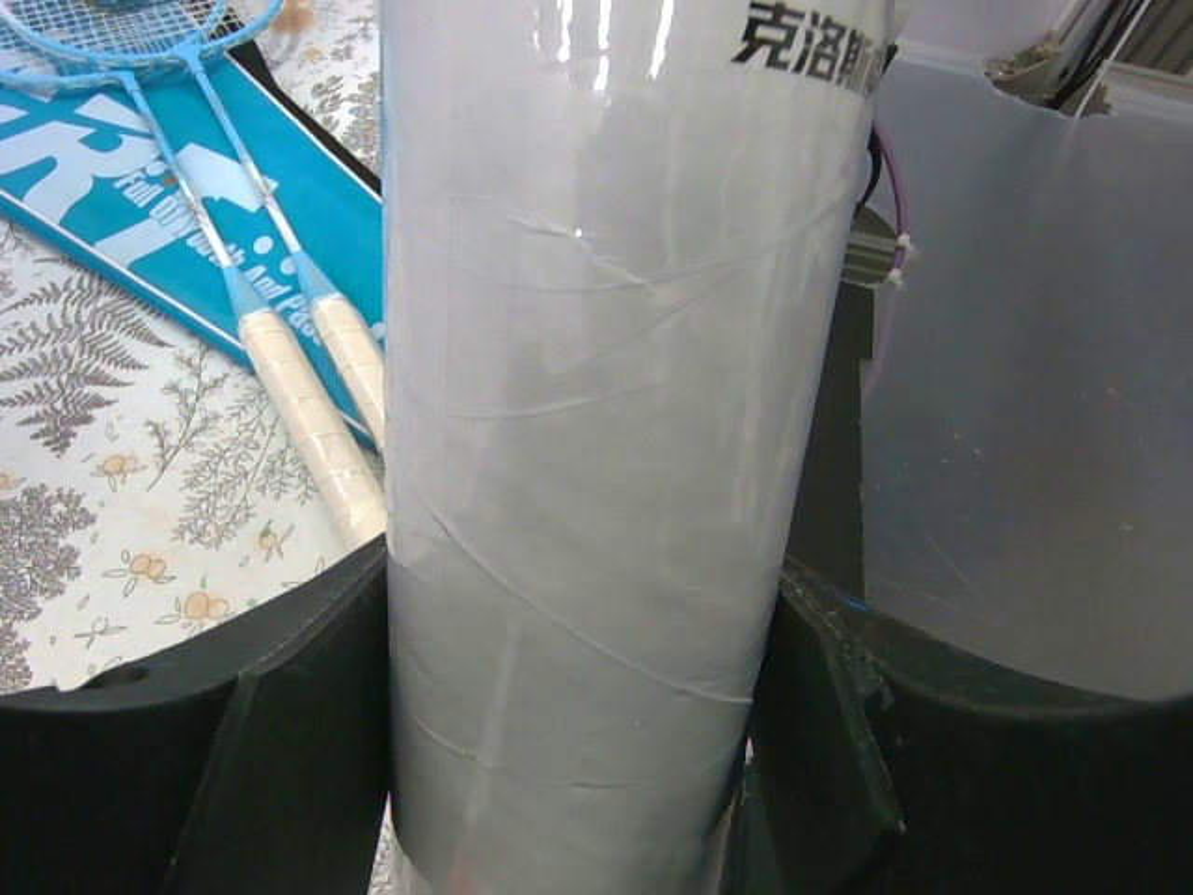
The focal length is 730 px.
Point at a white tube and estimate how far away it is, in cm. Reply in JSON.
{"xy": [623, 176], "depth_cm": 7.0}
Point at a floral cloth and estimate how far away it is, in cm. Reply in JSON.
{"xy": [163, 504], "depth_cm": 36.4}
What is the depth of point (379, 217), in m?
0.446
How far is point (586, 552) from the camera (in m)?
0.083
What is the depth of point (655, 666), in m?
0.088
